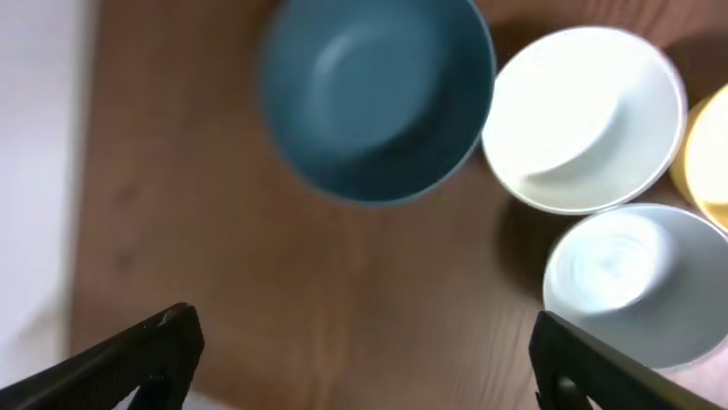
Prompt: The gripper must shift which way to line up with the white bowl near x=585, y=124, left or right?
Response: Right.

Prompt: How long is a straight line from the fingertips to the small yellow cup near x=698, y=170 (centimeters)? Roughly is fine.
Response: 30 centimeters.

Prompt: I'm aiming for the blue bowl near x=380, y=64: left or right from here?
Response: Right.

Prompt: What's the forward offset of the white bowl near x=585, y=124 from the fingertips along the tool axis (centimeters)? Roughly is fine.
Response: 20 centimeters.

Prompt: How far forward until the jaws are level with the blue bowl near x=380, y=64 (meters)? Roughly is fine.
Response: 0.25 meters.

